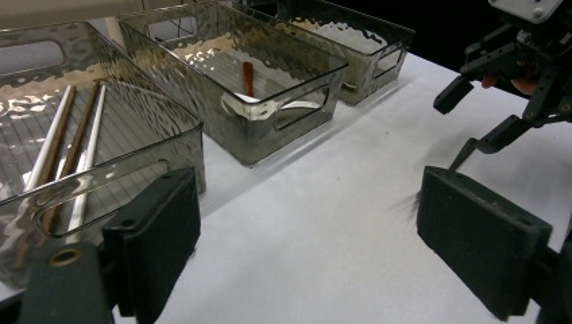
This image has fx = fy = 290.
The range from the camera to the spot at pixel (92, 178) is 18.2 centimetres.
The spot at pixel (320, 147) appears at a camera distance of 34.1 centimetres.
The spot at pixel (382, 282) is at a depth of 22.9 centimetres.
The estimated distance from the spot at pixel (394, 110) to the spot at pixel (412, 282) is 26.2 centimetres.
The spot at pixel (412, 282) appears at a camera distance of 23.2 centimetres.
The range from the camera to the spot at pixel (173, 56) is 30.5 centimetres.
